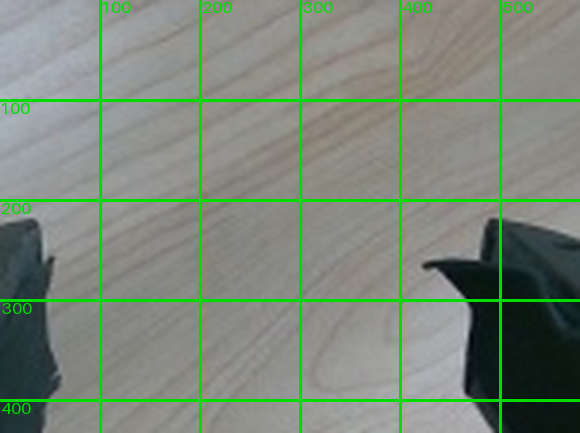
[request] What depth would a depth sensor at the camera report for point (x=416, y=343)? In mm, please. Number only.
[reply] 208
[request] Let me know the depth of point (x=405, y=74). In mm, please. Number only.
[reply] 222
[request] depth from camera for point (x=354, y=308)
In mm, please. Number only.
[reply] 206
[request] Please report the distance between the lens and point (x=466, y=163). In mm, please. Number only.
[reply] 221
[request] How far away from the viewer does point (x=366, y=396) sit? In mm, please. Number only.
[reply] 202
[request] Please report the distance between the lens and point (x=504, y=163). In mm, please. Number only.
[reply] 223
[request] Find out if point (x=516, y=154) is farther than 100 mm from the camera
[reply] yes
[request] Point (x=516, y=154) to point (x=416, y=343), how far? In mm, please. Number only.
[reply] 56
